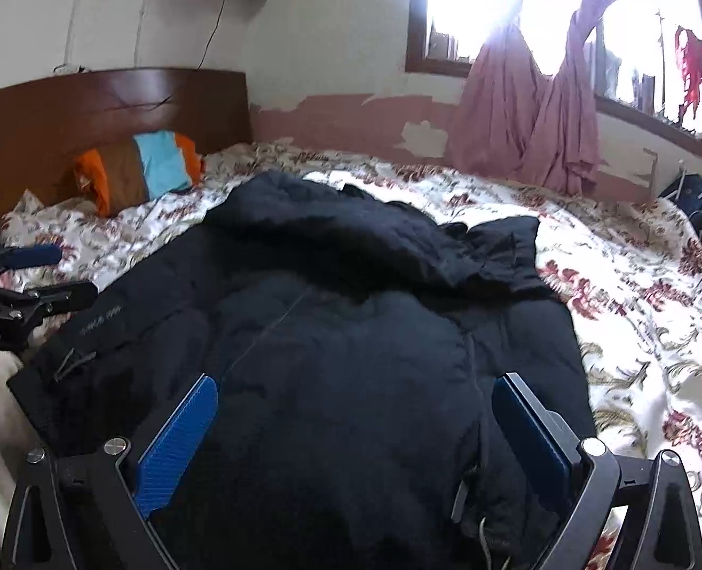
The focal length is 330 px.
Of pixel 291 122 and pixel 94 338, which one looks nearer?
pixel 94 338

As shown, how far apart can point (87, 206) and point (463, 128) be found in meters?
1.471

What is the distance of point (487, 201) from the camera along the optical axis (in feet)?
3.233

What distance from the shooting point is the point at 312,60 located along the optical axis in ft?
4.519

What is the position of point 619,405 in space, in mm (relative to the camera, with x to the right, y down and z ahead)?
(243, 109, 208)

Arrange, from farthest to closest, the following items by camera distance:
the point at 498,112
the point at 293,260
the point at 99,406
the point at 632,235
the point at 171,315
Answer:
the point at 498,112
the point at 632,235
the point at 293,260
the point at 171,315
the point at 99,406

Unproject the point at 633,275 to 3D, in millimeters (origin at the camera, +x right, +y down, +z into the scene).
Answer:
(771, -26, 649)

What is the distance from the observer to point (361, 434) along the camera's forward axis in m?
0.179

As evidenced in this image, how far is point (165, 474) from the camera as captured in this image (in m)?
0.068

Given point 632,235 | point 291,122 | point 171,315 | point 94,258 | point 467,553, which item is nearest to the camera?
point 467,553

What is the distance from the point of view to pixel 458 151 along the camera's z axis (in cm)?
130.5

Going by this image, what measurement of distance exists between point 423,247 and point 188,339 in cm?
29.2

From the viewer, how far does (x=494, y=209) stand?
0.688 meters

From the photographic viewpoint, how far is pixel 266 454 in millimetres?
171

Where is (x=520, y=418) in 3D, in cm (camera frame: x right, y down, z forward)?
(5.3, 4.2, 8.8)

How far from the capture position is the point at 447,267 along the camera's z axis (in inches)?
14.49

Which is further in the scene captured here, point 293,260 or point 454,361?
point 293,260

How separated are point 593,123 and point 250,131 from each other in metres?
1.702

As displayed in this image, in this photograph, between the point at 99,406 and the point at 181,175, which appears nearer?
the point at 99,406

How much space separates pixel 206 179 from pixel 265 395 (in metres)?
1.197

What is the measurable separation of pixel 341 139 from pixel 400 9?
739mm

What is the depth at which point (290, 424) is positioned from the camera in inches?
7.46

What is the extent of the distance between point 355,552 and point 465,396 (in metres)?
0.126
